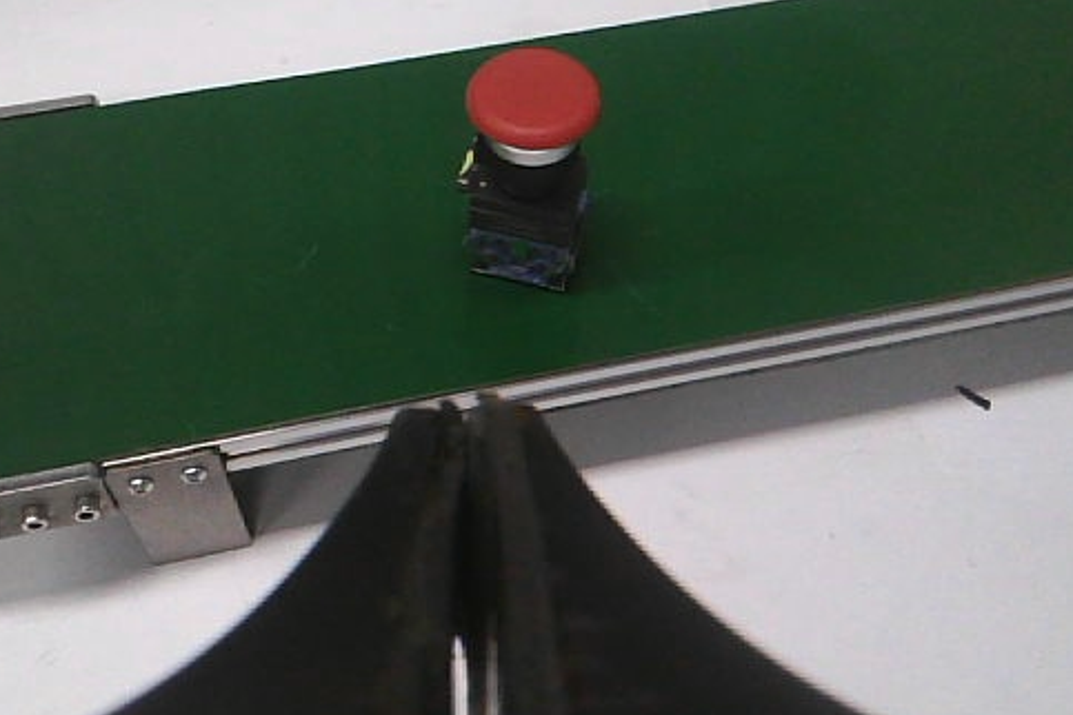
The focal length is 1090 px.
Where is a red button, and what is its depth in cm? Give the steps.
Position in the image: (534, 98)
Edge pixels: (467, 98), (598, 98)
Size in the image = 598 − 467 = 131 px
True size ≈ 3.6 cm
Distance = focal length × true size / size in the image = 1090 × 3.6 / 131 = 30.0 cm
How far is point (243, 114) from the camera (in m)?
0.403
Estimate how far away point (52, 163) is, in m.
0.389
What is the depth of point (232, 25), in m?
0.534
